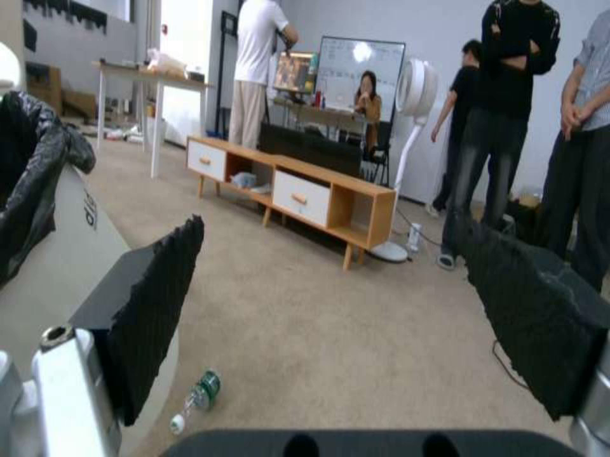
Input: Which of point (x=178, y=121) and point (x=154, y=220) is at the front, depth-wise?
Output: point (x=154, y=220)
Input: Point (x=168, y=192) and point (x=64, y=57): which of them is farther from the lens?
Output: point (x=64, y=57)
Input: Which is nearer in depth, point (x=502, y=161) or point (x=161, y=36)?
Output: point (x=502, y=161)
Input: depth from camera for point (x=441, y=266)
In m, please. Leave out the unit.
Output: 2.24
